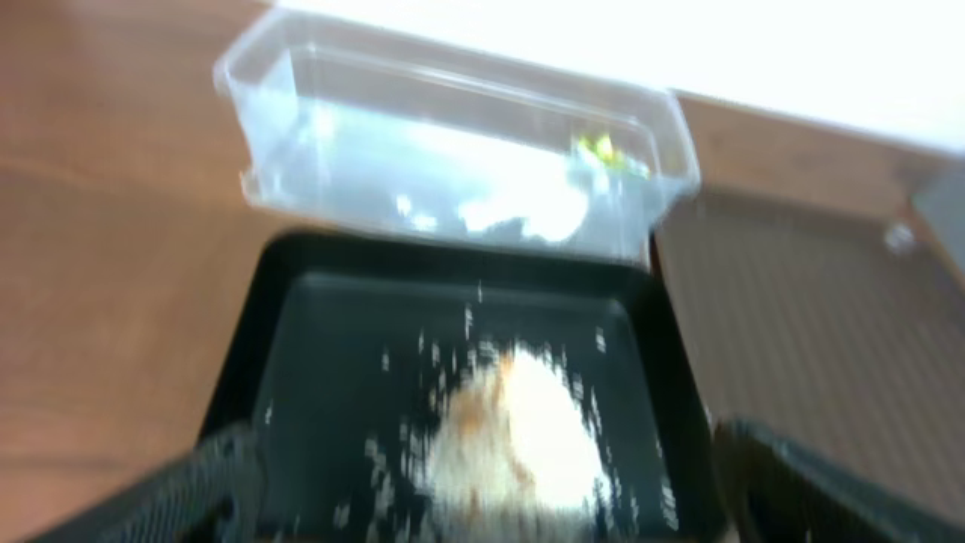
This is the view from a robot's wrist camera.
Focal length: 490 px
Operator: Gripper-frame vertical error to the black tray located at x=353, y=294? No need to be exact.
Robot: It's 91 mm down in the gripper's frame.
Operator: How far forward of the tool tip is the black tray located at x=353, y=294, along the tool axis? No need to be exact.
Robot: Approx. 227 mm.
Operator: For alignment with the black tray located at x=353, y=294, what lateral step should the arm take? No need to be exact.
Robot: Approximately 91 mm to the left.
